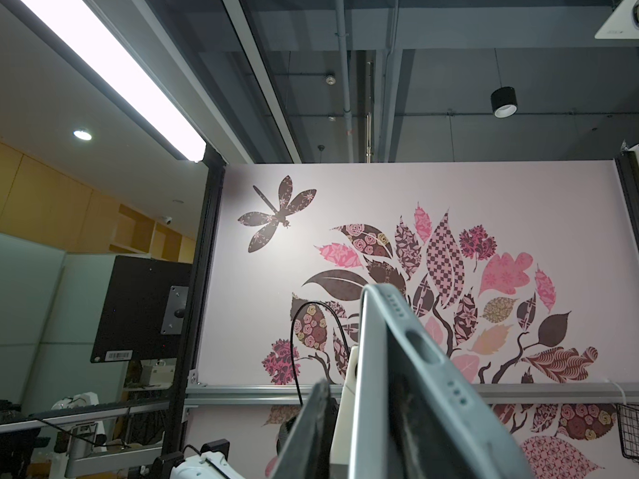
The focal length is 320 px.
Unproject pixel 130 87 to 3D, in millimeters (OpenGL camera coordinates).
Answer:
(-286, 221, -513)

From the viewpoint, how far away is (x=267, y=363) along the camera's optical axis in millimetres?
727

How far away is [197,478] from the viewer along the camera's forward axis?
0.406 meters

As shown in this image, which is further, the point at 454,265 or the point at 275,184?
the point at 275,184

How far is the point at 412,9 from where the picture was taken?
1.951m

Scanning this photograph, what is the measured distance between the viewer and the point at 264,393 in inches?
27.28

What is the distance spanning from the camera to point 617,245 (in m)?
0.661

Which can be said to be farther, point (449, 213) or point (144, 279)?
point (144, 279)

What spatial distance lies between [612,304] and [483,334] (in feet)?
0.982

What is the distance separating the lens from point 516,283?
681mm

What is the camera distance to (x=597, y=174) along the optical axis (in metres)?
0.704

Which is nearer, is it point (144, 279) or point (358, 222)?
point (358, 222)

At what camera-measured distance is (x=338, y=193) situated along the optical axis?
2.627 feet

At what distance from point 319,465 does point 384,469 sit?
0.016m

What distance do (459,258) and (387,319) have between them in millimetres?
701

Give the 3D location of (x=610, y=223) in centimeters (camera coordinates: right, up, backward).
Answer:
(69.8, 3.4, -67.4)

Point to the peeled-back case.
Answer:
(453, 387)

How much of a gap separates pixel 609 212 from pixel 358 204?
0.612 m
